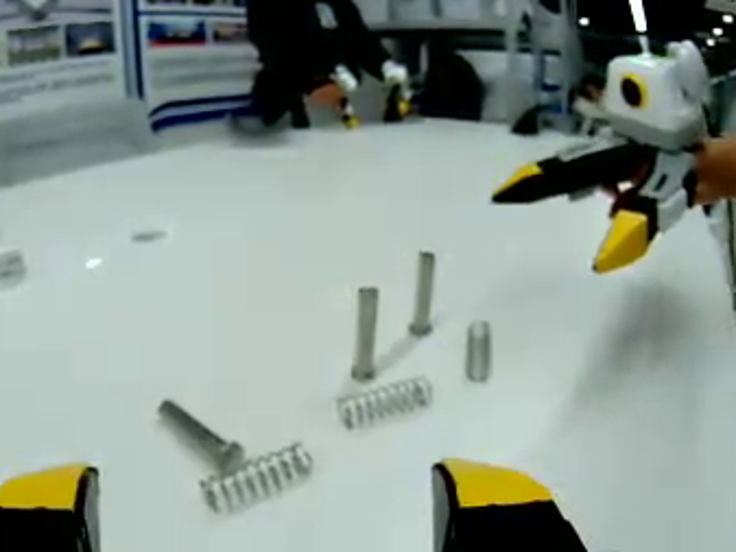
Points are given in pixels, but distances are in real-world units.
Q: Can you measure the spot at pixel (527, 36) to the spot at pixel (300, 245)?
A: It's about 118.7 inches.
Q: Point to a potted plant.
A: This photo doesn't show any potted plant.
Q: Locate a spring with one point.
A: (260, 478)
